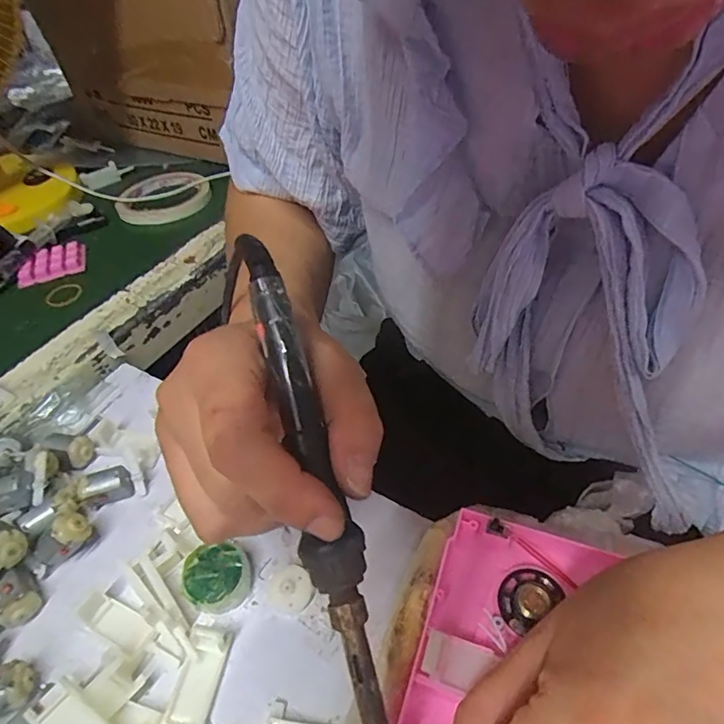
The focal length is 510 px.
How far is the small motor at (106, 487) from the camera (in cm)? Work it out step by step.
Endpoints: (78, 496), (131, 478)
True span ≈ 3.4 cm
Span in the image = √((131 - 78)² + (496 - 478)²) = 56 px
Distance from the camera = focal length · true span / span in the image = 510 · 3.4 / 56 = 31.0 cm
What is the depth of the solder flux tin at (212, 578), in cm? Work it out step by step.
Endpoints: (180, 578), (253, 578)
True span ≈ 3.7 cm
Span in the image = 253 - 180 = 73 px
Distance from the camera = focal length · true span / span in the image = 510 · 3.7 / 73 = 25.8 cm
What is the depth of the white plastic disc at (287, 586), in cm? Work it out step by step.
Endpoints: (290, 564), (290, 615)
True span ≈ 2.6 cm
Span in the image = 615 - 564 = 51 px
Distance from the camera = focal length · true span / span in the image = 510 · 2.6 / 51 = 26.0 cm
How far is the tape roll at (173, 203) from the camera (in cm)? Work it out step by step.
Endpoints: (116, 211), (211, 187)
True span ≈ 11.0 cm
Span in the image = √((211 - 116)² + (211 - 187)²) = 98 px
Distance from the camera = focal length · true span / span in the image = 510 · 11.0 / 98 = 57.2 cm
